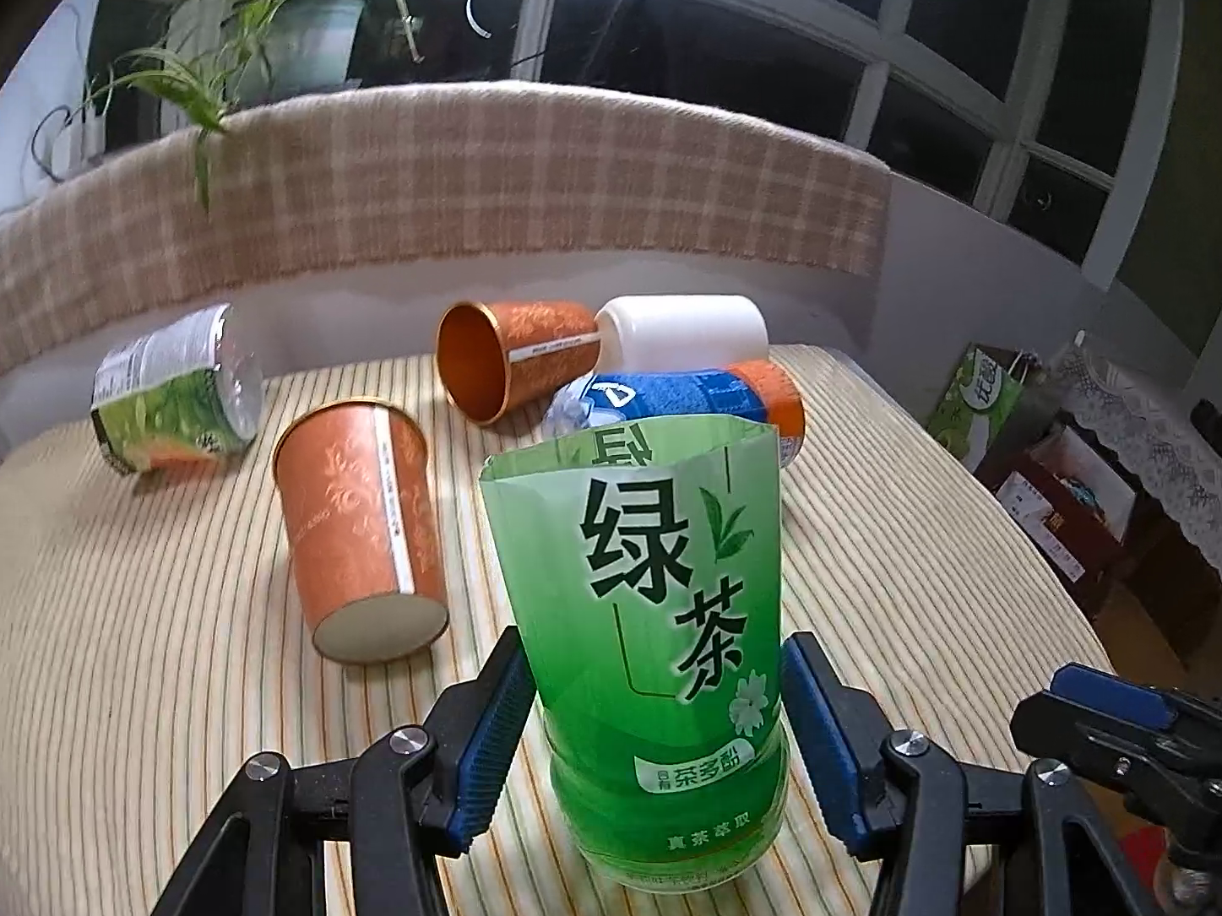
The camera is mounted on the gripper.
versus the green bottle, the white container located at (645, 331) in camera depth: farther
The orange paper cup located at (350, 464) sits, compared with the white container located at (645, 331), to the left in the photo.
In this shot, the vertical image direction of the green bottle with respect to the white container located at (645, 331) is down.
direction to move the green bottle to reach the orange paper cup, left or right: left
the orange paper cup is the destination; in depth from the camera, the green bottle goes farther
